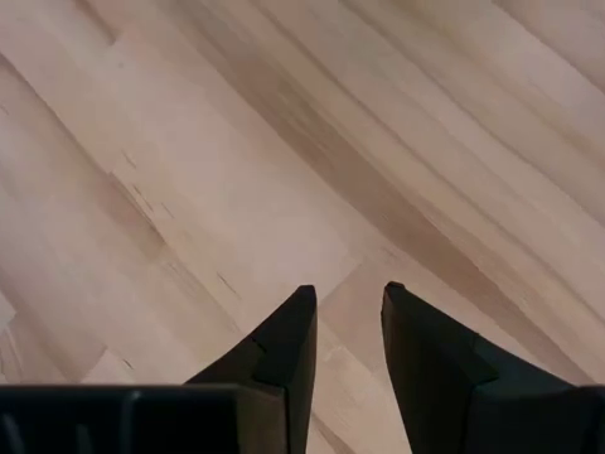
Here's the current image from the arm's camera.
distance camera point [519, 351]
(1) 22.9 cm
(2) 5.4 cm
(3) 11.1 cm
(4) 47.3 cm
1
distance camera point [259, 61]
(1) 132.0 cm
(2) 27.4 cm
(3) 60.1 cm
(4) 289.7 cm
2
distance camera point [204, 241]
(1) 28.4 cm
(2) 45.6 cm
1
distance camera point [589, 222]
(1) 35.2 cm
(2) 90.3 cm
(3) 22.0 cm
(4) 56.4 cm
3
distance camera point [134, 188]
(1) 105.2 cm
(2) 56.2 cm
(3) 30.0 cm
3
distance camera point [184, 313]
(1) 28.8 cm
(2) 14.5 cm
1
